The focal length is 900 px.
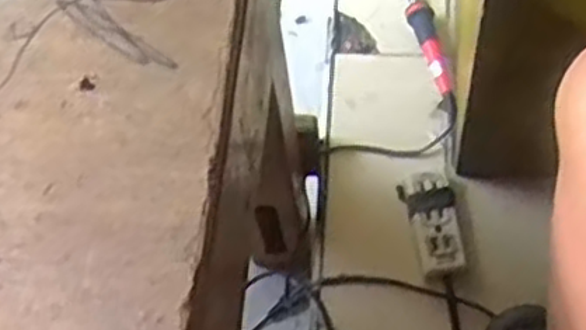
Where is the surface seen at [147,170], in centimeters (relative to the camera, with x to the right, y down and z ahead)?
(-6.3, 0.2, 40.2)

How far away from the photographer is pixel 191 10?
1.441 feet

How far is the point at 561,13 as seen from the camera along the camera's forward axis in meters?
0.683

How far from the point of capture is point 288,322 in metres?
1.041

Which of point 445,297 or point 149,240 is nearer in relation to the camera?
point 149,240

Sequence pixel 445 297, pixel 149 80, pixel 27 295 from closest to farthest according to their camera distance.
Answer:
pixel 27 295 < pixel 149 80 < pixel 445 297

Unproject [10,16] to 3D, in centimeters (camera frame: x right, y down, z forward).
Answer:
(-13.4, -7.1, 44.2)

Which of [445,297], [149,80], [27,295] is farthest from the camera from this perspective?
[445,297]

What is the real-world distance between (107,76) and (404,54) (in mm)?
637

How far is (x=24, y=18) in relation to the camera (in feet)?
1.448

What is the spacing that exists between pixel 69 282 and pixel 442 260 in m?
0.546

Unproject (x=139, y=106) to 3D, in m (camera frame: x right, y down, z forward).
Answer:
(-0.069, -0.027, 0.417)

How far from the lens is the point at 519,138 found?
2.714 feet

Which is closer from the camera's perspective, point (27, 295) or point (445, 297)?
point (27, 295)

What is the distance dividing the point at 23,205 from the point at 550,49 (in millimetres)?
480

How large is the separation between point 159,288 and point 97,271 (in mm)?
27

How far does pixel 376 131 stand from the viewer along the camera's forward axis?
97.2 centimetres

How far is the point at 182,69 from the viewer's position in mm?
424

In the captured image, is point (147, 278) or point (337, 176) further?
point (337, 176)

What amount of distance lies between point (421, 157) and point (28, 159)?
0.600 m

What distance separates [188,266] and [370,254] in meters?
0.544

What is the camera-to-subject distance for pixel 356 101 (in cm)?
98.9

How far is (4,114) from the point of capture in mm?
419
